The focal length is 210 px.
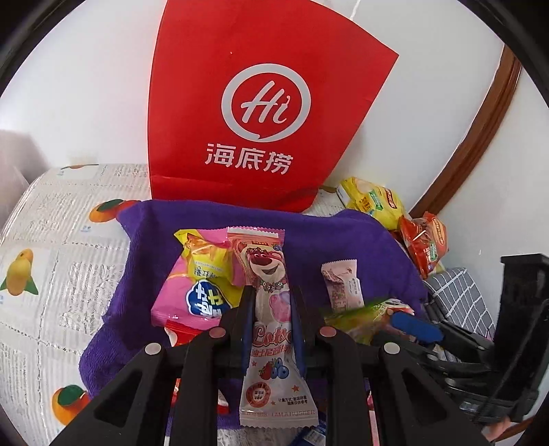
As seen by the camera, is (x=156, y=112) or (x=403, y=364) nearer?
(x=403, y=364)

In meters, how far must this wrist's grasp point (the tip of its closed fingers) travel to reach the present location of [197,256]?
0.06

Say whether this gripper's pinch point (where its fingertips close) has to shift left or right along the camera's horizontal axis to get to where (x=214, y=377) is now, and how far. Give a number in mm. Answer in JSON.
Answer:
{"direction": "left", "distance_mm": 19}

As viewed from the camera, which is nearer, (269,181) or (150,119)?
(150,119)

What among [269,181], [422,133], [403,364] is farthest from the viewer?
[422,133]

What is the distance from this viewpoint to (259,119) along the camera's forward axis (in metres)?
0.18

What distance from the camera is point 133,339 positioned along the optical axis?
116mm

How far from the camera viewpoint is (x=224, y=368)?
0.214 ft

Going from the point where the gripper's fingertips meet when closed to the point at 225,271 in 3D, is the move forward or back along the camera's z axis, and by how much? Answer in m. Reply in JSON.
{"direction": "forward", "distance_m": 0.023}

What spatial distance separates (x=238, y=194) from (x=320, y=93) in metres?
0.15

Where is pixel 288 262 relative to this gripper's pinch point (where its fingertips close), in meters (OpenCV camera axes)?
(0.021, -0.007, 0.118)

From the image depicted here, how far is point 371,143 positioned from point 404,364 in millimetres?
417

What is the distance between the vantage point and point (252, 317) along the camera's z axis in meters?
0.09

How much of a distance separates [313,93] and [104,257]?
27.4cm

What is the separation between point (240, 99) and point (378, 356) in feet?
0.69

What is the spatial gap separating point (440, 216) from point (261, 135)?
0.62m

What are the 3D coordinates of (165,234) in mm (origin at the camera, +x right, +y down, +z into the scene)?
(-111, -5, 202)

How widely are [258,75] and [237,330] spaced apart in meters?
0.19

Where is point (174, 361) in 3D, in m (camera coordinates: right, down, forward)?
(-0.038, 0.048, 0.066)

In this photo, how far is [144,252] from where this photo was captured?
0.559 feet

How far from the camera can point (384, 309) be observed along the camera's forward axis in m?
0.19

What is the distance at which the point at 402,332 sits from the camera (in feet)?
0.54

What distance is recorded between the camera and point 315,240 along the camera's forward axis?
27.7 cm

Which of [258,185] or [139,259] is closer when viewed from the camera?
[139,259]

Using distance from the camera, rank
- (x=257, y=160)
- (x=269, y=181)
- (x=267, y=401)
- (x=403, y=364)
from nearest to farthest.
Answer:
(x=403, y=364)
(x=267, y=401)
(x=257, y=160)
(x=269, y=181)

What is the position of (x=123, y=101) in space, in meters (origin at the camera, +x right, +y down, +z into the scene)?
(-0.218, -0.203, 0.202)

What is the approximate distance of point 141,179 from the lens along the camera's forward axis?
0.27m
